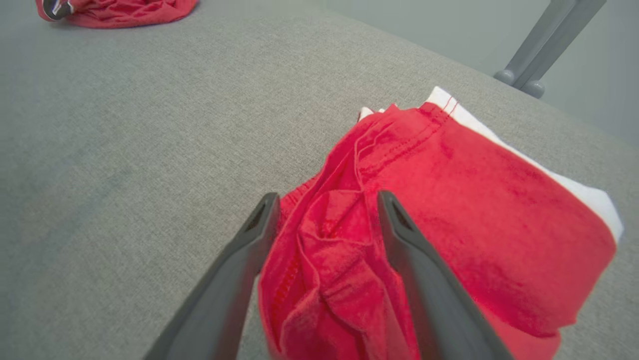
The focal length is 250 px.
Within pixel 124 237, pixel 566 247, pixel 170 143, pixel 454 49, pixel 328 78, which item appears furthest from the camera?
pixel 454 49

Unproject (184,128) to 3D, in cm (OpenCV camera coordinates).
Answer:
(-10.8, -4.0, 19.7)

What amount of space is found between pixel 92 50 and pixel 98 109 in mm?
104

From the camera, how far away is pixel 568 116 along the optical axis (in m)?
0.25

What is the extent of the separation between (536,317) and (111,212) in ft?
0.81

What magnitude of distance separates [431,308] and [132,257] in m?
0.17

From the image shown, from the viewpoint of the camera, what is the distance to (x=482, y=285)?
0.11 metres

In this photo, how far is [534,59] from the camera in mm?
450

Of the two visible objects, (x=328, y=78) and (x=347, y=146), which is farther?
(x=328, y=78)

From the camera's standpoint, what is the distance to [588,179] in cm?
19.1

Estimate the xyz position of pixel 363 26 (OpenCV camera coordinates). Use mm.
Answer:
(56, -191, 308)

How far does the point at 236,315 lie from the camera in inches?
2.54

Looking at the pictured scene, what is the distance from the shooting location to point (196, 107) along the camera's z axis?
0.21 m

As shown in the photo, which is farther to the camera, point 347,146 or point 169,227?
point 169,227

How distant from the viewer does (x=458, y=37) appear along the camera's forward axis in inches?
19.59

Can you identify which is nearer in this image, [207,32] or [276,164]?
[276,164]

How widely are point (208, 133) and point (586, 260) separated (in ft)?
0.79

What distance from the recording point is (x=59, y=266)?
0.479 ft

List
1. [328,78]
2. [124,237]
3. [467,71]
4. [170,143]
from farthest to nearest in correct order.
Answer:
[467,71] → [328,78] → [170,143] → [124,237]

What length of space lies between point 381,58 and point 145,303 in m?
0.29

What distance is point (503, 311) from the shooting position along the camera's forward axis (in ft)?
0.35

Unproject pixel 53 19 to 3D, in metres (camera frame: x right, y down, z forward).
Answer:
(-0.343, -0.204, 0.293)

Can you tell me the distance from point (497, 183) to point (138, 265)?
0.686 ft
